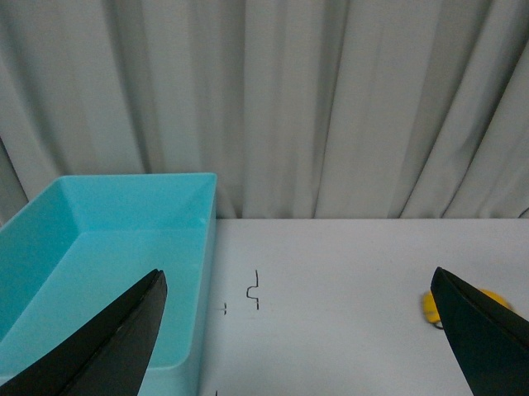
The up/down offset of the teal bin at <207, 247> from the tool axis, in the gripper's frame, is 168 millimeters down.
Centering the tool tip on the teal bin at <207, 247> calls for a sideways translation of 75 millimeters to the left.
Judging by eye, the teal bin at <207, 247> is 383 millimeters from the camera.
